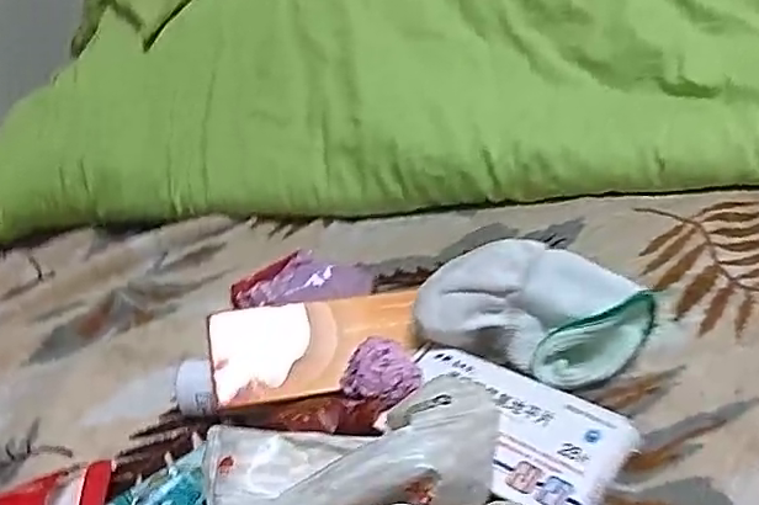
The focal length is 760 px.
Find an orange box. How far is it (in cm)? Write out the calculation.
Position in the image: (304, 351)
Endpoints: (309, 302), (321, 395)
Span in the image = sqrt((321 - 309)^2 + (395 - 302)^2) = 94 px
True span: about 4.5 cm
Distance = focal length * true span / span in the image = 760 * 4.5 / 94 = 36.4 cm
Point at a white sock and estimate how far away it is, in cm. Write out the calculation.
Position in the image: (526, 308)
Endpoints: (430, 274), (645, 347)
Span in the image = sqrt((645 - 430)^2 + (347 - 274)^2) = 227 px
True span: about 10.0 cm
Distance = focal length * true span / span in the image = 760 * 10.0 / 227 = 33.5 cm
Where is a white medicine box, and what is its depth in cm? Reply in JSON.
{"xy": [539, 450], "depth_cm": 28.6}
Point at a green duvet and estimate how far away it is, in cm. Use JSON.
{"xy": [551, 6], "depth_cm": 54.2}
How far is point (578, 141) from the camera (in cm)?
49.8
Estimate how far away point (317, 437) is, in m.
0.289
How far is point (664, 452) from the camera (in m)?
0.289
